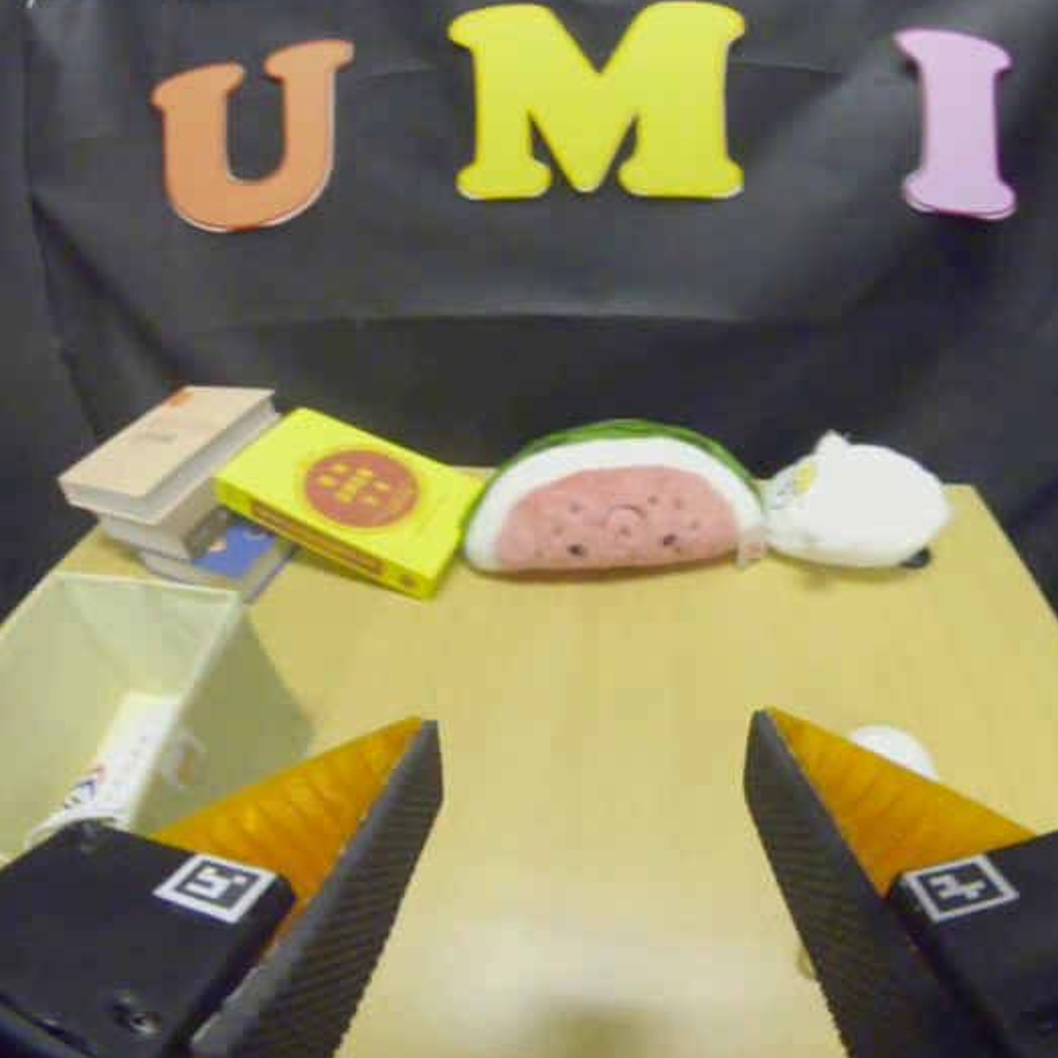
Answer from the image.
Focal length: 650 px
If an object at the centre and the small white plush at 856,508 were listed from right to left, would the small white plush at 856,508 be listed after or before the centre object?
Before
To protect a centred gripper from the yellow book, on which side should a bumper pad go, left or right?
Left
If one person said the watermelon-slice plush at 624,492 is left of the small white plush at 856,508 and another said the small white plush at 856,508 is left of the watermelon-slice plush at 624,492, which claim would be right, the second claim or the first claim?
The first claim
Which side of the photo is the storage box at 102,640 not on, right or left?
Right
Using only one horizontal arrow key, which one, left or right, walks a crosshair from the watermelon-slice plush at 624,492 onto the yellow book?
Left
